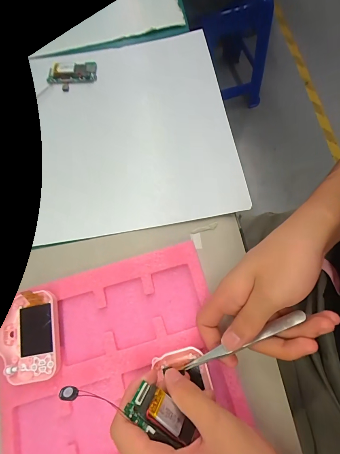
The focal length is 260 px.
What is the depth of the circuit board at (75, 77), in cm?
39.4
